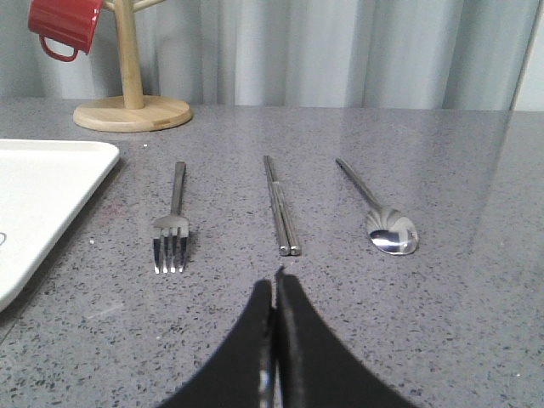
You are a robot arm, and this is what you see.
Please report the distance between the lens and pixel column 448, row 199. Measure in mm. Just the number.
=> 378
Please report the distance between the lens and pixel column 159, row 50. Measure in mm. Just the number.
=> 619
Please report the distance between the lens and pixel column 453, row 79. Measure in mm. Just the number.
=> 666
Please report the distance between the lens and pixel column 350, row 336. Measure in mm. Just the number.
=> 222
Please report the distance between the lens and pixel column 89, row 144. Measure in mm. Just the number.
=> 435
